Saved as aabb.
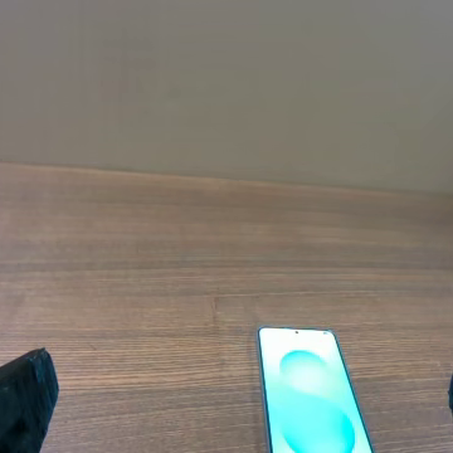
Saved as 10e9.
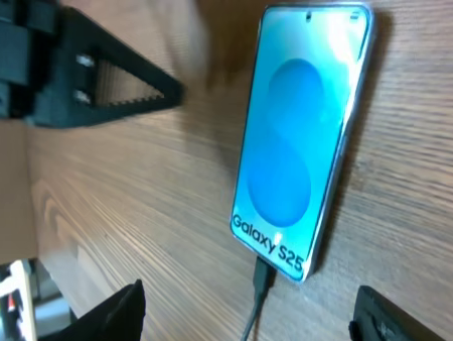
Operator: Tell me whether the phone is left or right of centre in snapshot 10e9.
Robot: Right.
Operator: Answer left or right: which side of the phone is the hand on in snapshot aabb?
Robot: Left.
